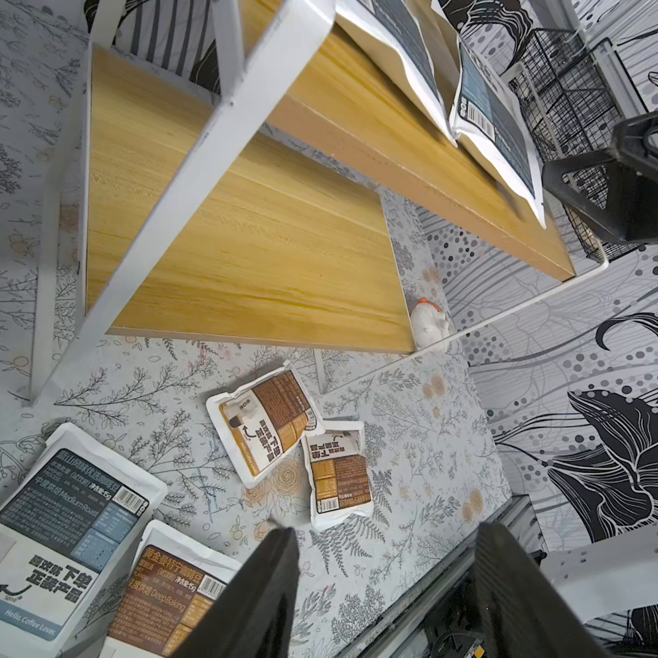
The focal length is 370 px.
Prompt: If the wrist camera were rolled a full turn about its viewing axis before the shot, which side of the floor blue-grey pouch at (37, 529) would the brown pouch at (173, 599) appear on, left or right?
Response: right

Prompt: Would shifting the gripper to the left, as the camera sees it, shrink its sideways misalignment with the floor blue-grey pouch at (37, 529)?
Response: yes

